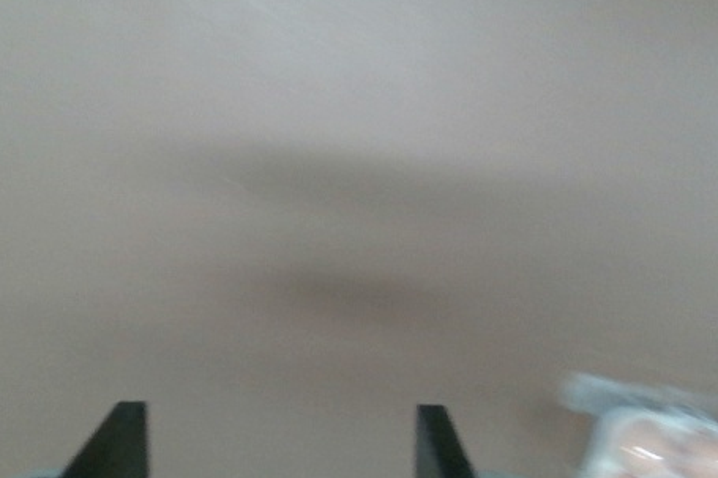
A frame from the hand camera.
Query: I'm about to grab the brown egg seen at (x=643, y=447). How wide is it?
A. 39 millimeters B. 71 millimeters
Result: A
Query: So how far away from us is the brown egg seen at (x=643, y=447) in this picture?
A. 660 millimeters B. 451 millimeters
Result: B
